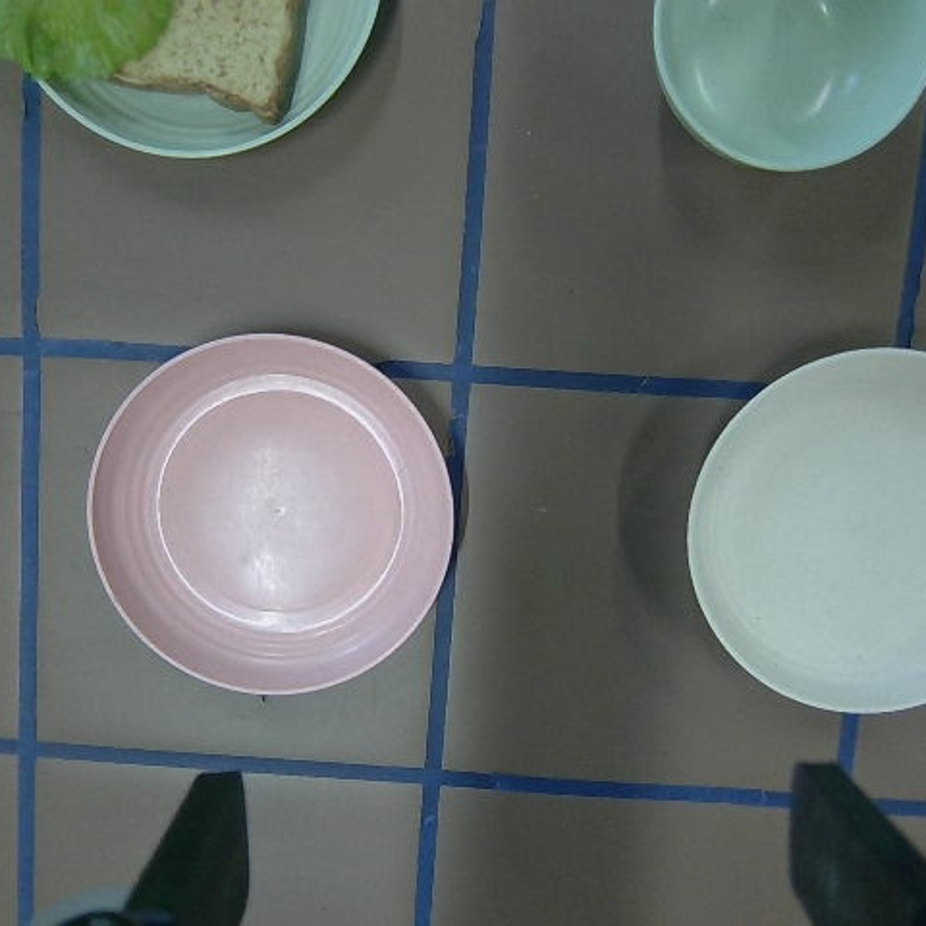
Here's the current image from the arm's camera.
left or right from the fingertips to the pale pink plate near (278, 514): left
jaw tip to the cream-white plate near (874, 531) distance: 415 millimeters
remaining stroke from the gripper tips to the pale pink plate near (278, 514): 354 millimeters
